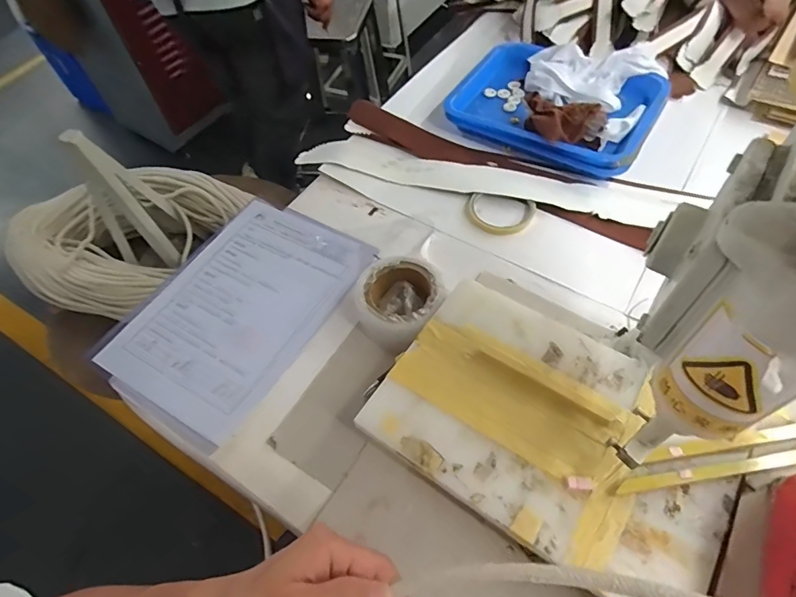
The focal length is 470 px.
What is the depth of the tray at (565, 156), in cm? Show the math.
Opposite edges: (451, 91), (647, 136)
Actual span: about 30.5 cm
Span in the image = sqrt((647 - 451)^2 + (136 - 91)^2) = 201 px
Depth = focal length * actual span / span in the image = 470 * 30.5 / 201 = 71.3 cm
